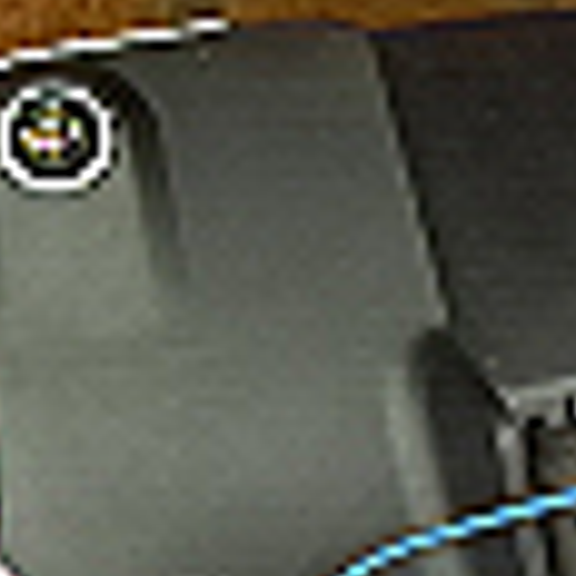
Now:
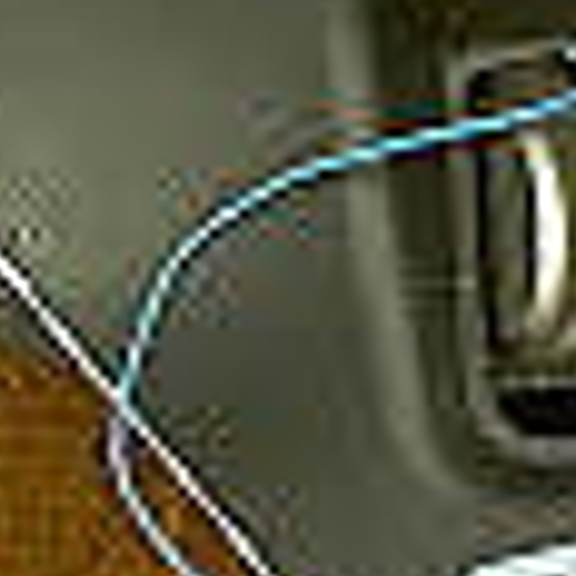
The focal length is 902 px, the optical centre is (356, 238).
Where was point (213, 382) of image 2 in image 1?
out of view
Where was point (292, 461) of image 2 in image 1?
out of view
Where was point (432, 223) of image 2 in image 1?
out of view
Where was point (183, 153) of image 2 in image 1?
[262, 541]
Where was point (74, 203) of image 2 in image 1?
out of view
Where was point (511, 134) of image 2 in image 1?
out of view
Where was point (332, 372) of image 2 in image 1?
out of view
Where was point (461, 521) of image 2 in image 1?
out of view
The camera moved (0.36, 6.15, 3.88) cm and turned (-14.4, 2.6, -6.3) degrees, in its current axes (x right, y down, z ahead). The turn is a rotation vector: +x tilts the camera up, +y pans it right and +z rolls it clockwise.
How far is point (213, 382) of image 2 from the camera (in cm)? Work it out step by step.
Same point in image 1: out of view, so can't triangulate
Depth ~ 38.6 cm
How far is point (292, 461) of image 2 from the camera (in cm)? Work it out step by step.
Same point in image 1: out of view, so can't triangulate
Depth ~ 39.2 cm
